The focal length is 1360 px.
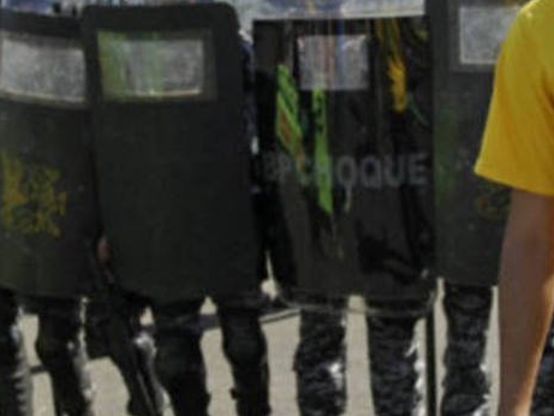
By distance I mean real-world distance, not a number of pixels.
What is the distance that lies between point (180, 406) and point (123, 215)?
0.70 metres

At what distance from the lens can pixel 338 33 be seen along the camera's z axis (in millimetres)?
4092

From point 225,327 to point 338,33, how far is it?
1100mm

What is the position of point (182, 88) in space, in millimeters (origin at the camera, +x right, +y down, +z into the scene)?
(-298, -376, 4273)

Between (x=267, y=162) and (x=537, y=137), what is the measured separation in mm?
2317

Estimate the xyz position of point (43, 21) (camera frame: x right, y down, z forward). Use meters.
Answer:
(-0.77, -0.62, 4.50)

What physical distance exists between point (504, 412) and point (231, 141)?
7.58 feet

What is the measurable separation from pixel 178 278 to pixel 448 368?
35.5 inches

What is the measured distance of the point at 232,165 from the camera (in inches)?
169

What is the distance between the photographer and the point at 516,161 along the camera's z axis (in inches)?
80.9

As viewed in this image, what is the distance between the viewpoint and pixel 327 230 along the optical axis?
4.22 metres

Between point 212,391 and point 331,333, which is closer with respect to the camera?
point 331,333

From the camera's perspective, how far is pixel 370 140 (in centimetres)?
411

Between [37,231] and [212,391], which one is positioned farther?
[212,391]

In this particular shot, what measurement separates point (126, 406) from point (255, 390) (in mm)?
1323

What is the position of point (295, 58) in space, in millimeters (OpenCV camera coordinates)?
(55, -461, 4173)

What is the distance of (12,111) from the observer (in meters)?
4.56

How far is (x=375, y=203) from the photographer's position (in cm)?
414

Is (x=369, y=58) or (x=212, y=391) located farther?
(x=212, y=391)

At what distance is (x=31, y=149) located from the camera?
4525 millimetres

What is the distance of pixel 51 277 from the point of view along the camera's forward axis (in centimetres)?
458
